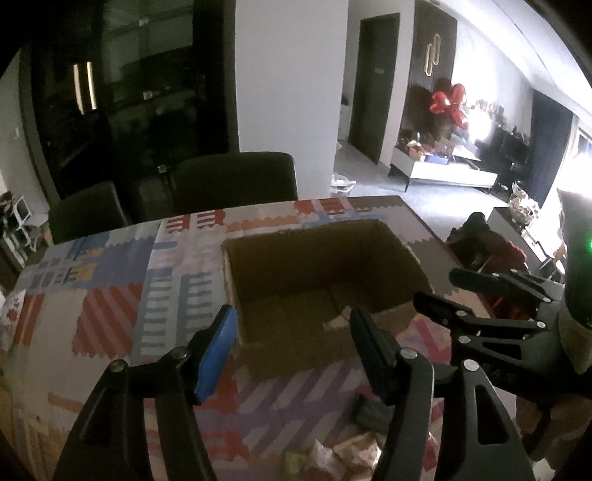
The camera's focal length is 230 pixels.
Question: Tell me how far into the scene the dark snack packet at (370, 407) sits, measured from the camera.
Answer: about 25.3cm

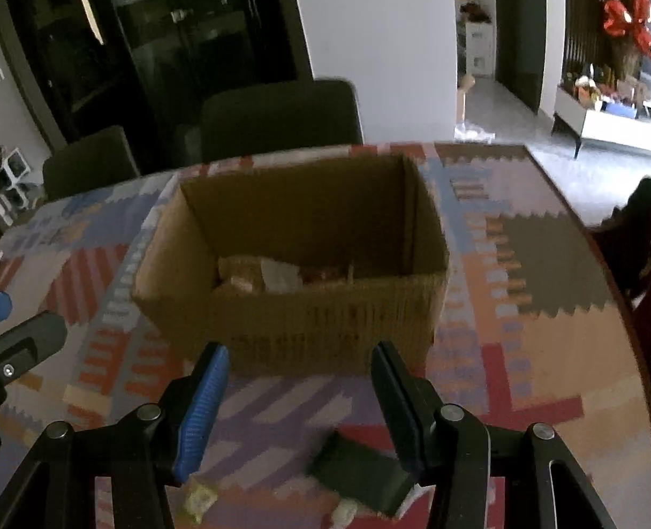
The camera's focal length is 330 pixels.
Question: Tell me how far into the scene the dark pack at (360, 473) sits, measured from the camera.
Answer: about 23.5cm

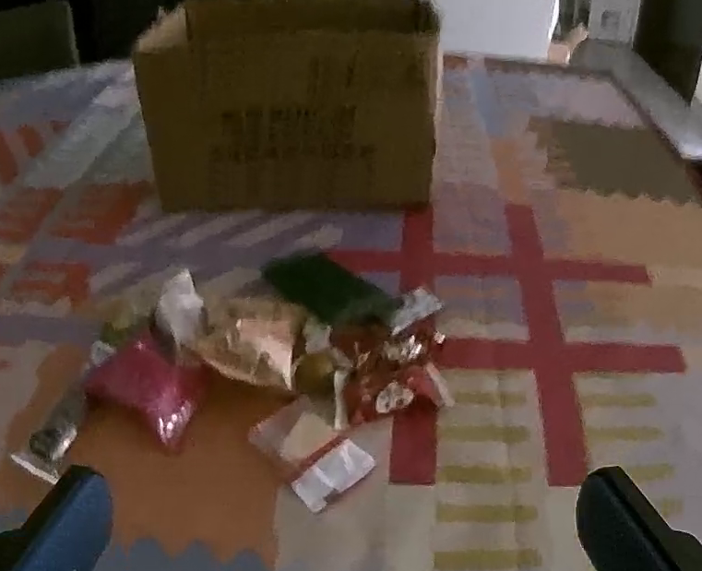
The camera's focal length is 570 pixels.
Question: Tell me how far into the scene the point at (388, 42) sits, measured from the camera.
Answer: about 36.6cm

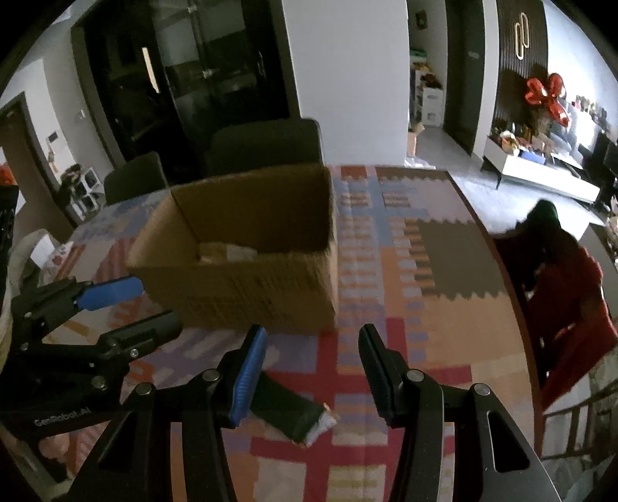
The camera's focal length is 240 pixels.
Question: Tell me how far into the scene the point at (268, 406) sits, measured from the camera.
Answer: about 22.8cm

